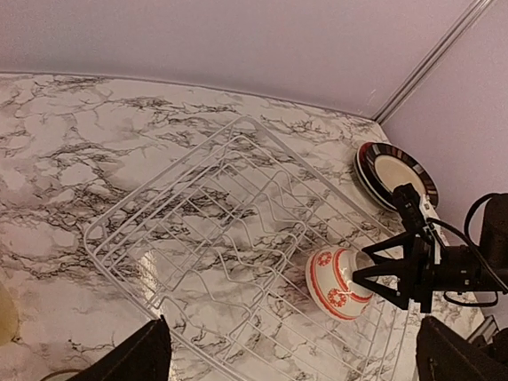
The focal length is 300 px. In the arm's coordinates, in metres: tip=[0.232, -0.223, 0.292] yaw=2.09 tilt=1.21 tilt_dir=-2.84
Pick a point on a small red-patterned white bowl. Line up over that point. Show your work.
Small red-patterned white bowl: at (330, 266)
Spot straight below the gripper: (174, 373)
Offset right in the image ~ 0.163 m
Offset up in the image ~ 0.145 m
Image right, in the arm's axes = (cos(yaw), sin(yaw)) = (cos(2.09), sin(2.09)) = (-0.496, 0.868)
Image up, in the arm's axes = (-sin(yaw), cos(yaw)) = (-0.868, -0.496)
Move = offset right * image right + offset up * image up = 0.163 * (-0.496, 0.868) + 0.145 * (-0.868, -0.496) = (-0.207, 0.070) m
Target = tip + move = (0.232, -0.223) + (-0.207, 0.070) = (0.025, -0.153) m
Length of the move = sqrt((-0.207)**2 + 0.070**2) = 0.219 m
Lined up already (within 0.02 m)? 0.219 >= 0.02, so no
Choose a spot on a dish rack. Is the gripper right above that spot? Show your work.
Dish rack: at (208, 246)
Spot straight below the gripper: (174, 373)
Offset right in the image ~ 0.021 m
Offset up in the image ~ 0.182 m
Image right, in the arm's axes = (cos(yaw), sin(yaw)) = (cos(2.09), sin(2.09)) = (-0.496, 0.868)
Image up, in the arm's axes = (-sin(yaw), cos(yaw)) = (-0.868, -0.496)
Move = offset right * image right + offset up * image up = 0.021 * (-0.496, 0.868) + 0.182 * (-0.868, -0.496) = (-0.168, -0.072) m
Target = tip + move = (0.232, -0.223) + (-0.168, -0.072) = (0.064, -0.295) m
Length of the move = sqrt((-0.168)**2 + (-0.072)**2) = 0.183 m
Lined up (within 0.02 m)? 0.183 >= 0.02, so no
